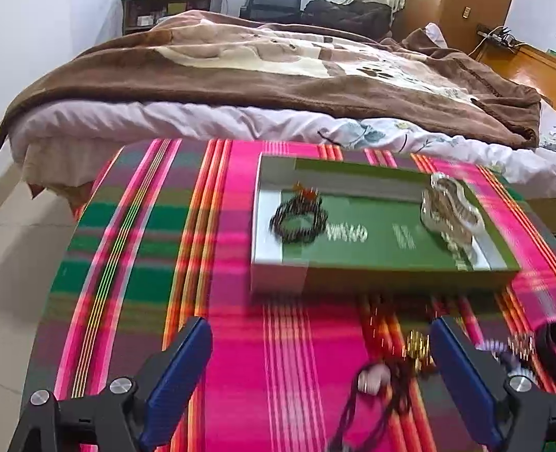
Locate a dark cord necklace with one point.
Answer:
[368,412]

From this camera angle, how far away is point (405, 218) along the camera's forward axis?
31.4cm

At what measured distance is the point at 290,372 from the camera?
7.36 inches

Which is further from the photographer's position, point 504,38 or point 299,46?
point 504,38

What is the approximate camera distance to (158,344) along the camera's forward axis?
0.629ft

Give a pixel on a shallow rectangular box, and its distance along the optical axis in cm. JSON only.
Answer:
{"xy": [274, 278], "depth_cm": 21.8}

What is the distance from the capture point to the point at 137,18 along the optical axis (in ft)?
6.155

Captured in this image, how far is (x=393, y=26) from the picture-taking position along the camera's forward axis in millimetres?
2183

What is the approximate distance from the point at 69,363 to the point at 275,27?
1.827m

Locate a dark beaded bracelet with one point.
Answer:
(298, 222)

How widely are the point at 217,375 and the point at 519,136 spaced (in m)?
1.107

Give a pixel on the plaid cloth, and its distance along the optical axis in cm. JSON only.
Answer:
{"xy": [243, 366], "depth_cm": 18.8}

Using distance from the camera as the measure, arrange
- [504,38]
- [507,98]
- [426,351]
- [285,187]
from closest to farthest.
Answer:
[426,351], [285,187], [507,98], [504,38]

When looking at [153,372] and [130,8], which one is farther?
[130,8]

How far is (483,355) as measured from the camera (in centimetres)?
7.5

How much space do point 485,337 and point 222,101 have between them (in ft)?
1.950

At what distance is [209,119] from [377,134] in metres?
0.330

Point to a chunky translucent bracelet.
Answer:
(450, 210)

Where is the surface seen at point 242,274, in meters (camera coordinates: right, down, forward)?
(-0.028, 0.037, 0.243)

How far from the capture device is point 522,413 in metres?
0.049

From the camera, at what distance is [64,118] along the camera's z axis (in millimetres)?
492

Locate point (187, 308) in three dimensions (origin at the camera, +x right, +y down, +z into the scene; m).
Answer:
(-0.066, 0.058, 0.215)
